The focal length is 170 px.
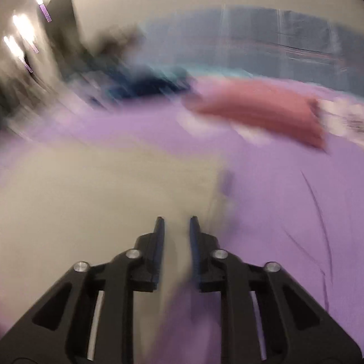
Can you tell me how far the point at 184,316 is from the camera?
8.5cm

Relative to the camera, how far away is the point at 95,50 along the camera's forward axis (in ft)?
3.469

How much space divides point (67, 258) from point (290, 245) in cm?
19.4

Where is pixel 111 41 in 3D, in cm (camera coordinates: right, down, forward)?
(-57.2, -116.2, 97.1)

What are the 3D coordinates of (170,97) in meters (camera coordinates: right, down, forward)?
(-0.026, -0.203, 0.375)

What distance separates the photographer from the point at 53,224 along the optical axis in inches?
6.42

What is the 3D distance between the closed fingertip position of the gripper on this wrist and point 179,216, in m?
0.012

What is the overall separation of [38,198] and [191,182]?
252 millimetres

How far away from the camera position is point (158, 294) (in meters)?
0.099

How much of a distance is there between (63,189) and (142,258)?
20.1 centimetres

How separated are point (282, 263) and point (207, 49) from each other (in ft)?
3.075

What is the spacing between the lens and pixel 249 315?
0.141ft

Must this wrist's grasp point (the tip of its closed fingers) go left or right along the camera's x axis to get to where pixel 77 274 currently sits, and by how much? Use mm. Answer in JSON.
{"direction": "left", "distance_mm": 45}

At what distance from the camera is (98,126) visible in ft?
1.106

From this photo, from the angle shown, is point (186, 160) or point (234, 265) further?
point (186, 160)

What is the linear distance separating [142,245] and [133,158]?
0.475 ft

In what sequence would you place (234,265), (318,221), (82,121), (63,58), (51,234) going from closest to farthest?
(234,265)
(318,221)
(51,234)
(82,121)
(63,58)

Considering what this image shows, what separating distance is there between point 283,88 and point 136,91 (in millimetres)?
361

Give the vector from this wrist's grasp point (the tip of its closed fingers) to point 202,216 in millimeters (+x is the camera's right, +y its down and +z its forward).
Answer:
(19, -5, 7)

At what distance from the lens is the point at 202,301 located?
0.299 ft

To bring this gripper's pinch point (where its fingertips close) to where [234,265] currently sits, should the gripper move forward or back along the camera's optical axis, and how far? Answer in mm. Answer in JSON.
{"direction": "back", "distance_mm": 58}

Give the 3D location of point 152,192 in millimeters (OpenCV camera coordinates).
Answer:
(-29, 10, 166)

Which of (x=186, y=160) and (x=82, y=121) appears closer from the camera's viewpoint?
(x=186, y=160)

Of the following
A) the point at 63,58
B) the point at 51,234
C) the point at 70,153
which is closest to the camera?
the point at 51,234

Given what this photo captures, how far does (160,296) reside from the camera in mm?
98

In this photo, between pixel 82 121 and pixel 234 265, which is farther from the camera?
pixel 82 121

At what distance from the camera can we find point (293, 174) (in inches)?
5.74
